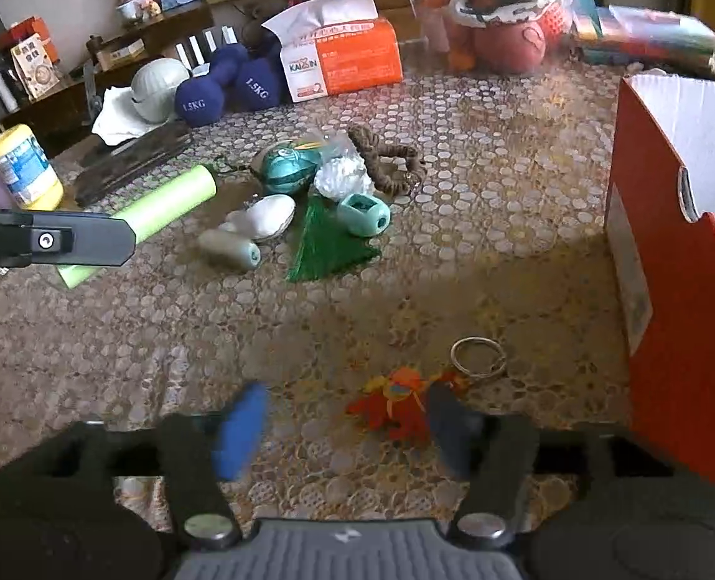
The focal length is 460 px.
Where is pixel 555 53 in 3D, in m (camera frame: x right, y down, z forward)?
(0.240, -0.283, 0.471)

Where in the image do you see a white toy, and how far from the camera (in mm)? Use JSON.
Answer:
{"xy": [270, 219], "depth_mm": 304}

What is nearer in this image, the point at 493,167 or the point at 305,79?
the point at 493,167

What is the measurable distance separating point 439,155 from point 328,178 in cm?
10.3

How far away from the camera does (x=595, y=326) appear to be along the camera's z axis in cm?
22.6

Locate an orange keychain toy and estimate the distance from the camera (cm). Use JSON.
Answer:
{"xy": [397, 405], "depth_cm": 20.6}

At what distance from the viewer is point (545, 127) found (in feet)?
1.229

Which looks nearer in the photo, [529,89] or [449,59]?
[529,89]

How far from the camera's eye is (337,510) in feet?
0.622

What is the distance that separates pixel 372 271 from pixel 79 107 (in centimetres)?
214.8

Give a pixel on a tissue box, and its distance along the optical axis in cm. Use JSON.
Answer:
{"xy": [345, 57], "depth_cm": 45.8}

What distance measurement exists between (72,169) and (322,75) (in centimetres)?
36.9

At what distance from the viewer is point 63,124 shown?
72.74 inches

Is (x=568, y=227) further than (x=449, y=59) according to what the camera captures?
No

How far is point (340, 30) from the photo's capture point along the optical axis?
1.479 ft

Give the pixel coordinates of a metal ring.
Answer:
(478, 355)

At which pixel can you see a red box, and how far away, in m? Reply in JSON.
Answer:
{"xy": [681, 299], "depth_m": 0.143}

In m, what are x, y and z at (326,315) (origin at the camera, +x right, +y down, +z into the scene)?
(-0.018, 0.015, 0.271)

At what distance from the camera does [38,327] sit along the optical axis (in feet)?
1.046

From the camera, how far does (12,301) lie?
0.354 m

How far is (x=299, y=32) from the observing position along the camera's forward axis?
46.7cm

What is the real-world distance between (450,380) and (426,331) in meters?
0.035

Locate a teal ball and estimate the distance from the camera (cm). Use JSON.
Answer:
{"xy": [289, 169], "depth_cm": 32.2}
